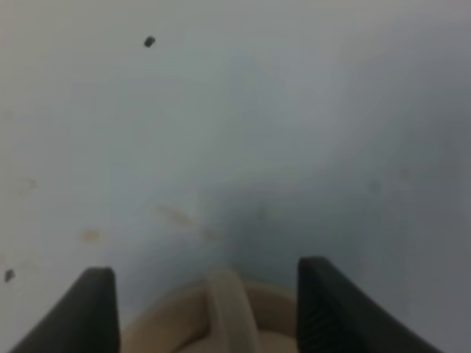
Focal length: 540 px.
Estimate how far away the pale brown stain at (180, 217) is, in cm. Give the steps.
Actual size ~ 1.4 cm
Endpoints: (160, 211), (194, 222)
Apparent size = sqrt((194 - 160)**2 + (222 - 211)**2) = 36 px
Depth = focal length * actual size / apparent size = 540 * 1.4 / 36 = 21.0 cm
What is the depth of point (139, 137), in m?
0.200
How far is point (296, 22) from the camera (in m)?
0.204
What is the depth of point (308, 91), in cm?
20.8
